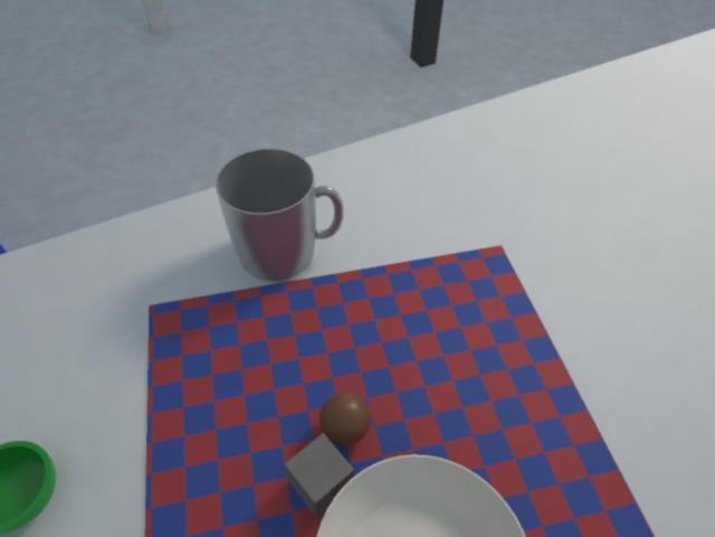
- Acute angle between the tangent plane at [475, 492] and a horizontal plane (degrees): 58
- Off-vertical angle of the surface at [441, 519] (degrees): 90
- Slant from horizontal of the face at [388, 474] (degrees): 57
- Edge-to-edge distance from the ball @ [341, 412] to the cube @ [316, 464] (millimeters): 4
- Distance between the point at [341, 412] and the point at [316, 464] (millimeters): 44
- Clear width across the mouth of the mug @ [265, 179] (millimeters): 89
